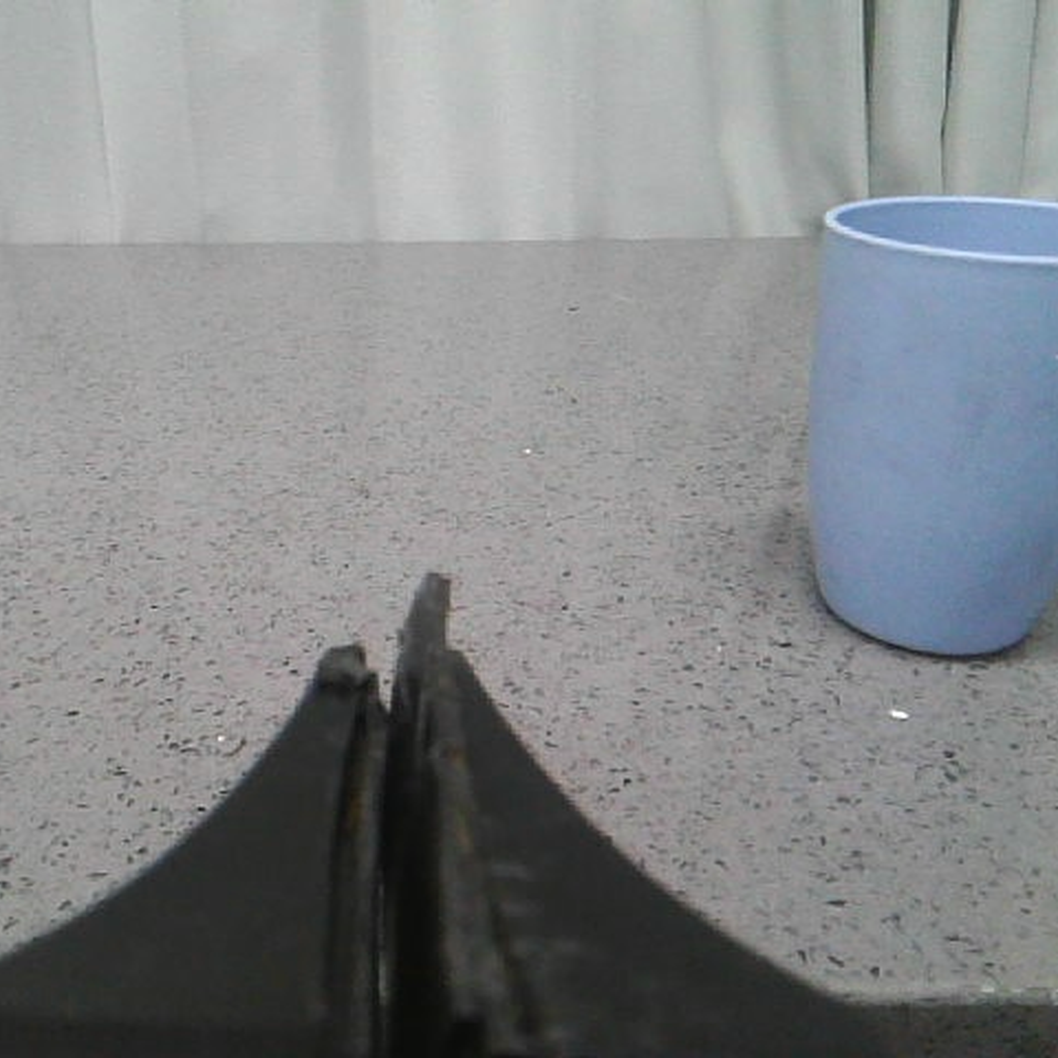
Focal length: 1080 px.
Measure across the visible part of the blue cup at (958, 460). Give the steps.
Actual span ~ 12.1 cm
Endpoints: (958, 197), (958, 653)
Span in the image = 653 - 197 = 456 px
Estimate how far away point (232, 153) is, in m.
0.741
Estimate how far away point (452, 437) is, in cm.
42.6
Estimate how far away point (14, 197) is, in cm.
75.7
